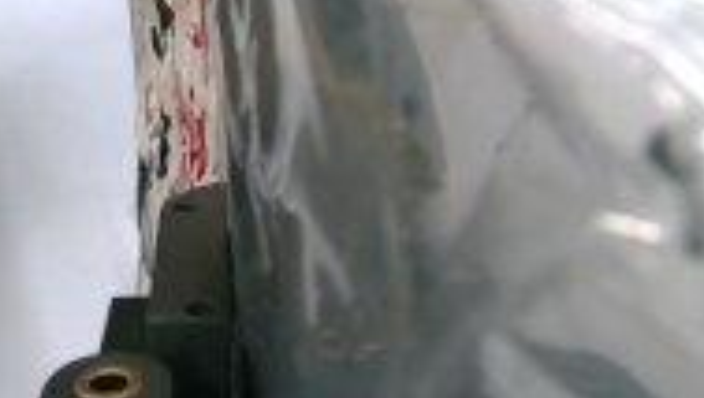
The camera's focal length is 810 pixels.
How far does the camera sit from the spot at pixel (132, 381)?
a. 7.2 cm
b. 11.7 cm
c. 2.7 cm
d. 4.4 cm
a
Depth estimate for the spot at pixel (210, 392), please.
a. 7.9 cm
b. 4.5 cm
a
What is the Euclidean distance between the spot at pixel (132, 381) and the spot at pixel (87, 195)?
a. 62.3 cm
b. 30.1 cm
b
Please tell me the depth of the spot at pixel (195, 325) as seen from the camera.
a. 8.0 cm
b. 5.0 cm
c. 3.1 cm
a
